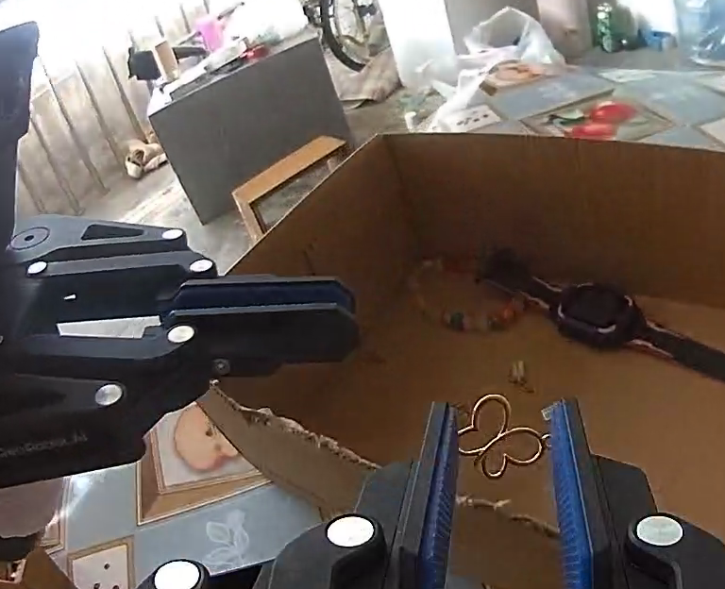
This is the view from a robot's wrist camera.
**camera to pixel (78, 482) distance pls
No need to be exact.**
0.39 m.

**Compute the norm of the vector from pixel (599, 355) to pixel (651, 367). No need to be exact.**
0.03 m.

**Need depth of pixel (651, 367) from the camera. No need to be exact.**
0.29 m.

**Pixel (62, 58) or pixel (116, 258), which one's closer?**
Pixel (116, 258).

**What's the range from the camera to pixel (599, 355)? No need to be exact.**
0.32 m.

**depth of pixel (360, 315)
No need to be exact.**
0.40 m.

